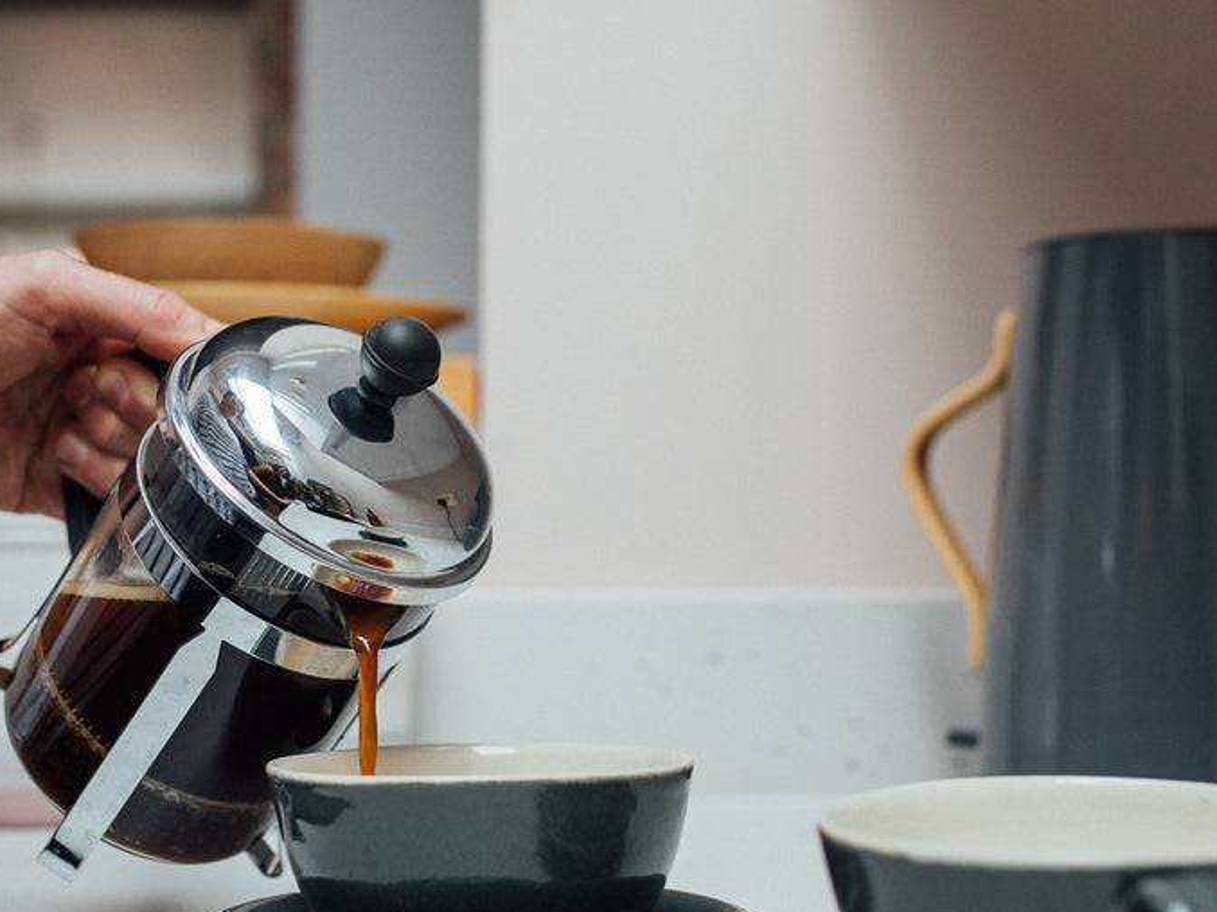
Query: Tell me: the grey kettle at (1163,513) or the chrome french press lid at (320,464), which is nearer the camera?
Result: The closer one is the chrome french press lid.
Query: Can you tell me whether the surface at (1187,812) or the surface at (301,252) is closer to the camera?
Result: Should be the surface at (1187,812).
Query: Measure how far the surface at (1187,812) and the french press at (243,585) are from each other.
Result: Roughly 26.8 cm.
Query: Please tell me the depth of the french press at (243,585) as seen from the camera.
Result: Close to 64.6 cm.
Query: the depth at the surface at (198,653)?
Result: Looks like 65.4 cm.
